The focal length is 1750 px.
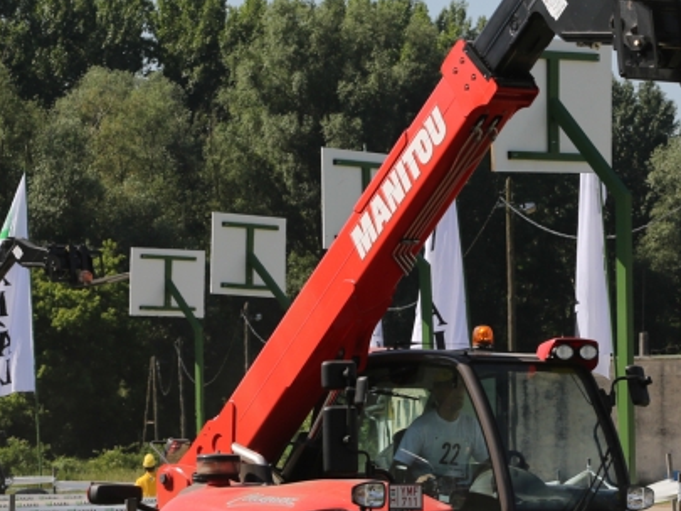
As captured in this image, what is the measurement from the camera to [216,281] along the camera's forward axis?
2380cm

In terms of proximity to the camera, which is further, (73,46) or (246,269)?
(73,46)

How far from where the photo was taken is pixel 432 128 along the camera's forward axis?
34.4 ft

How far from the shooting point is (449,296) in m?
27.9

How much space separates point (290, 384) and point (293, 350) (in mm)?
213

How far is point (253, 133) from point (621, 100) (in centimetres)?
1685

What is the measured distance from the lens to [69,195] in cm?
5855

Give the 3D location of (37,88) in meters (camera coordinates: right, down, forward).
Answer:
(-12.54, -6.95, 73.46)

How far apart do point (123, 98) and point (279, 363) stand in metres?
56.5

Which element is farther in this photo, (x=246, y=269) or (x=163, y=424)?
(x=163, y=424)

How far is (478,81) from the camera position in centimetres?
1016

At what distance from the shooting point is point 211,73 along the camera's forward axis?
75699mm

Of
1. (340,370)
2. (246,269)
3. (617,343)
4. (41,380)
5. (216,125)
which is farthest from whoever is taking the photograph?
(216,125)

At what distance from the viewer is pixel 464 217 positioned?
216ft

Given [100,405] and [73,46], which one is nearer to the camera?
[100,405]

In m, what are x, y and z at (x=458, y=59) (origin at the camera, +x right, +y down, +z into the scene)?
(0.70, -1.16, 10.33)

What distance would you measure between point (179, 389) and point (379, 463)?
155 feet

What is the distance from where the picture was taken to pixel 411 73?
2544 inches

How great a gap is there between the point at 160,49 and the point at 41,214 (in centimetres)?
2095

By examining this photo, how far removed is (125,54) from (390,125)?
649 inches

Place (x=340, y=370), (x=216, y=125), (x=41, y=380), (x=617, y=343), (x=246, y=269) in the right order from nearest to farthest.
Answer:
(x=340, y=370) < (x=617, y=343) < (x=246, y=269) < (x=41, y=380) < (x=216, y=125)

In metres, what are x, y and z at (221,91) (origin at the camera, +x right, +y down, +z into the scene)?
(-4.61, -6.35, 68.09)

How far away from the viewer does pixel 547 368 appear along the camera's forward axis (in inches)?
403
